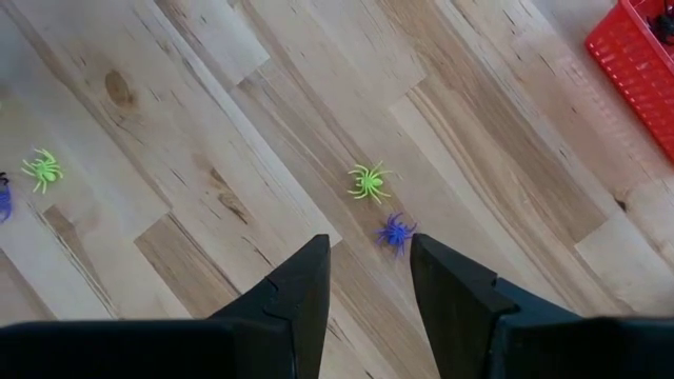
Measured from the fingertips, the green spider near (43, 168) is 30 cm away.
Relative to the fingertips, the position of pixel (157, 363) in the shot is lower.
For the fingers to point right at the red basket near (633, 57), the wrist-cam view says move up.
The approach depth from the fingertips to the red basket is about 14 cm.
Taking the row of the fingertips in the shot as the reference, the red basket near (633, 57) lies above it.
